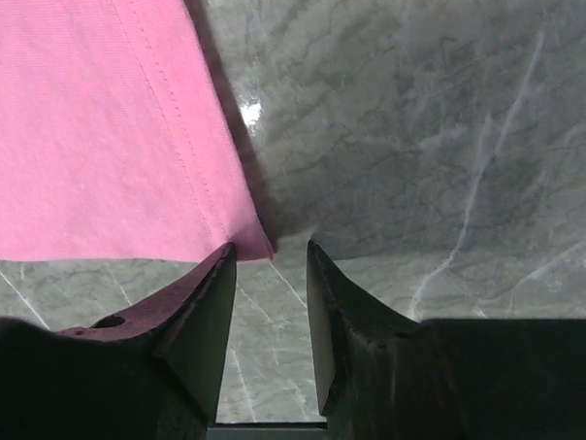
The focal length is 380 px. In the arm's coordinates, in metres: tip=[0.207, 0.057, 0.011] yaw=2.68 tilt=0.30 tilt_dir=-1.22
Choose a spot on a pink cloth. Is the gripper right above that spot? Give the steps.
Pink cloth: pixel (102, 155)
Going straight down, the gripper lands at: (271, 246)
Gap right in the image ≈ -0.064 m
Gap up in the image ≈ 0.034 m
Image right, in the arm's axes = (cos(yaw), sin(yaw)) = (cos(2.68), sin(2.68)) = (-0.895, 0.445)
Image up, in the arm's axes = (-sin(yaw), cos(yaw)) = (-0.445, -0.895)
Move = gap right * image right + gap up * image up = -0.064 * (-0.895, 0.445) + 0.034 * (-0.445, -0.895) = (0.042, -0.059) m
Goal = tip + move = (0.207, 0.057) + (0.042, -0.059) = (0.249, -0.002) m
Length of the move = sqrt(0.042^2 + (-0.059)^2) = 0.072 m
Lined up (within 0.02 m)? 0.072 >= 0.02, so no
